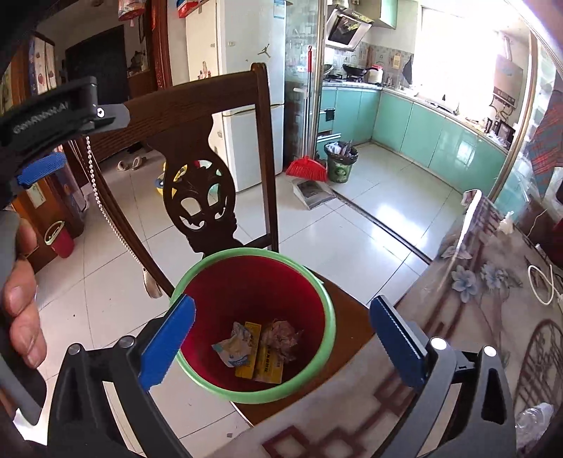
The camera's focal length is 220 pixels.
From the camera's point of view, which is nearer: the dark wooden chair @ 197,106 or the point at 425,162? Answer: Depth-wise, of the dark wooden chair @ 197,106 and the point at 425,162, the nearer is the dark wooden chair @ 197,106.
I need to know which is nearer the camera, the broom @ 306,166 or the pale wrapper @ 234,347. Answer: In this photo, of the broom @ 306,166 and the pale wrapper @ 234,347, the one closer to the camera is the pale wrapper.
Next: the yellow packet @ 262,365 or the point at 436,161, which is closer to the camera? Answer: Between the point at 436,161 and the yellow packet @ 262,365, the nearer to the camera turns out to be the yellow packet @ 262,365.
